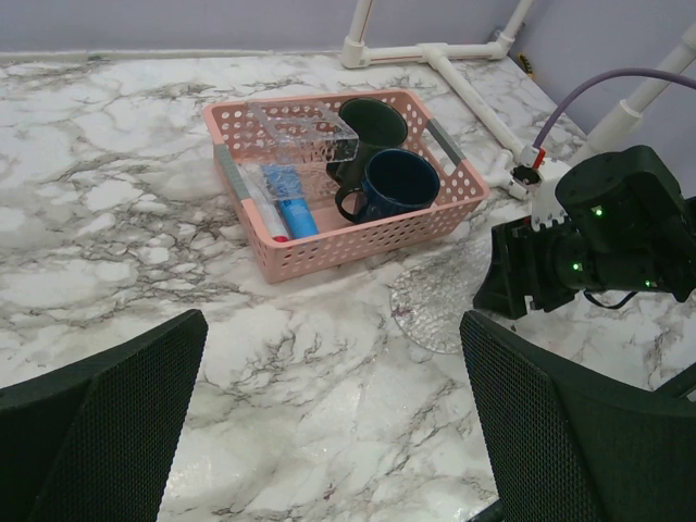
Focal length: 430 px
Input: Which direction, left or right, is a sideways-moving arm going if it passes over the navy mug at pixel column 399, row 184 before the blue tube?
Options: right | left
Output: left
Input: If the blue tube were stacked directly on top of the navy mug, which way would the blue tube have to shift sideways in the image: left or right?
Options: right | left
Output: right
